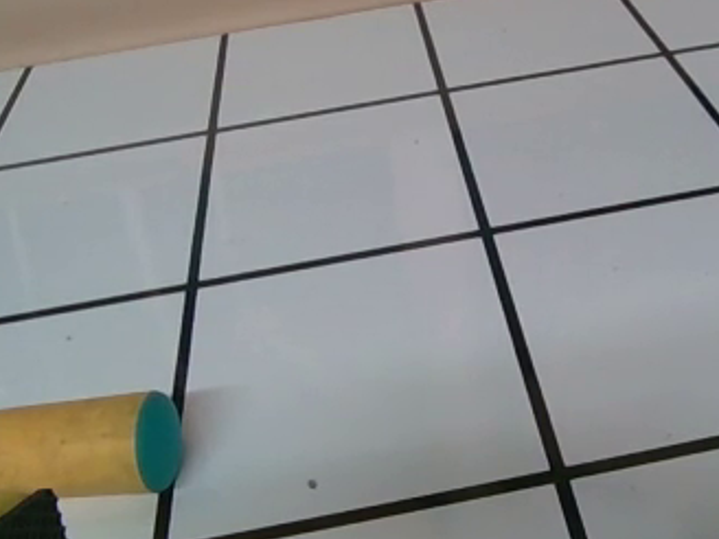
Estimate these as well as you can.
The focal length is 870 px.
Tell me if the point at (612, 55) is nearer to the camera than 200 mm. No.
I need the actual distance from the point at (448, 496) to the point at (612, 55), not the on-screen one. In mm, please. 234
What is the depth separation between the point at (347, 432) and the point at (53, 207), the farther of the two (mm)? 112
